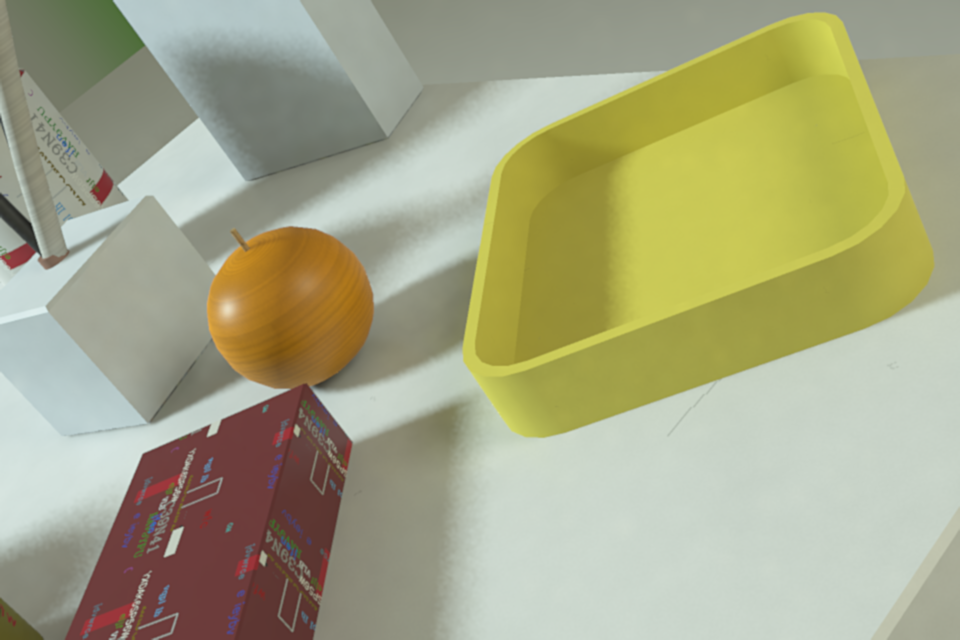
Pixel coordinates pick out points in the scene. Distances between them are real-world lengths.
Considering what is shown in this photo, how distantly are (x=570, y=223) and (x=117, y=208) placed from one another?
0.747 feet

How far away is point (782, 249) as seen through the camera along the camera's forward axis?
0.40m

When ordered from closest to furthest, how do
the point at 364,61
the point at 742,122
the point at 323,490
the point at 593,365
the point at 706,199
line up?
the point at 593,365, the point at 323,490, the point at 706,199, the point at 742,122, the point at 364,61

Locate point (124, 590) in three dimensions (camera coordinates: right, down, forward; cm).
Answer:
(-11.4, 8.6, 38.1)

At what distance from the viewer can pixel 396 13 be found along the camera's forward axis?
3436 millimetres

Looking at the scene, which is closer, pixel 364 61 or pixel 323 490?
pixel 323 490

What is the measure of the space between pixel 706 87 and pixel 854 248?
167mm

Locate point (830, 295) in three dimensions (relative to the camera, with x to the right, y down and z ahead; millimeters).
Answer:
(101, -7, 343)

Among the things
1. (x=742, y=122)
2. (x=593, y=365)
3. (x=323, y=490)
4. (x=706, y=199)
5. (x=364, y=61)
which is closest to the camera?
(x=593, y=365)

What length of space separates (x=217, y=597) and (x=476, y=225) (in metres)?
0.23

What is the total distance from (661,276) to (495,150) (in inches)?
7.42

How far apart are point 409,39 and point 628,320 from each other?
2876 mm

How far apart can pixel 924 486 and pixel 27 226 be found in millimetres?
411

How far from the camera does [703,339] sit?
0.36 meters

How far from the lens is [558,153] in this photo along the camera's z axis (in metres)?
0.51

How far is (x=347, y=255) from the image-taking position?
0.48 metres

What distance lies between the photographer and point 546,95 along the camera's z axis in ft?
1.99

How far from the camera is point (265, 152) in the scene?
71.6cm

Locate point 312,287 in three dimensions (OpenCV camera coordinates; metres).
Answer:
(-0.064, -0.012, 0.457)

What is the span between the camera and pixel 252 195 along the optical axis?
71.9 centimetres

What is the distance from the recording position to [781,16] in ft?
7.00

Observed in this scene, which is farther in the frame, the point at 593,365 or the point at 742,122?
the point at 742,122

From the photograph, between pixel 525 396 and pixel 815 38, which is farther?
pixel 815 38
